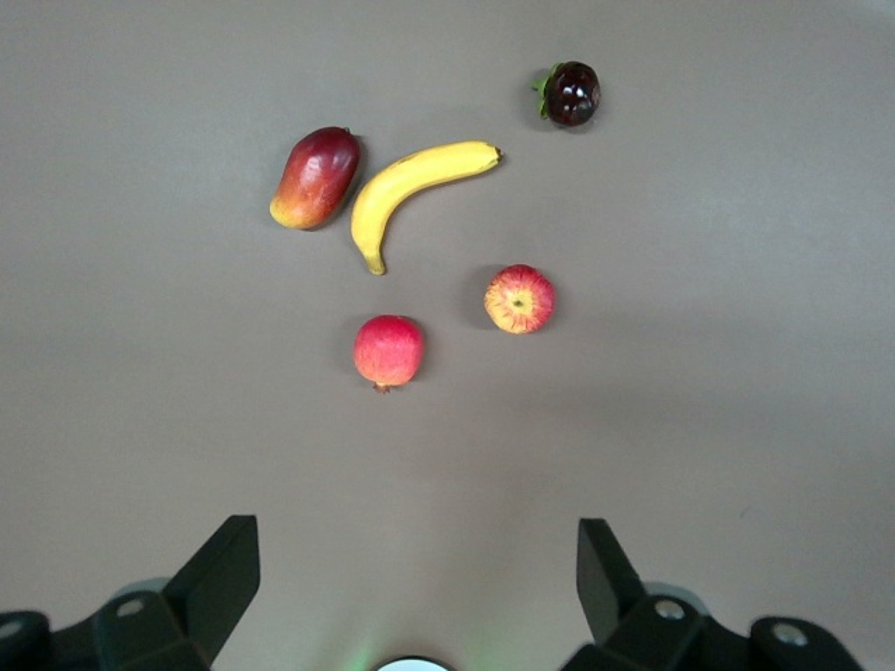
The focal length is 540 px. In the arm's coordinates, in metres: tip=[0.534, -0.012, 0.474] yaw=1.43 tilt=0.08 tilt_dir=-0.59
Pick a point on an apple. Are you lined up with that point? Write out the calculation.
Apple: at (520, 294)
Where the gripper would land: (457, 330)
Error right in the image ≈ 0.069 m
Error up in the image ≈ 0.045 m
Image right, in the arm's axes = (cos(yaw), sin(yaw)) = (cos(1.43), sin(1.43)) = (0.140, 0.990)
Image up, in the arm's axes = (-sin(yaw), cos(yaw)) = (-0.990, 0.140)
Move = error right × image right + error up × image up = 0.069 × (0.140, 0.990) + 0.045 × (-0.990, 0.140) = (-0.035, 0.075) m
Target = tip + move = (0.534, -0.012) + (-0.035, 0.075) = (0.499, 0.063) m
Length of the move = √((-0.035)² + 0.075²) = 0.083 m
Lined up (within 0.02 m)? 0.083 ≥ 0.02, so no
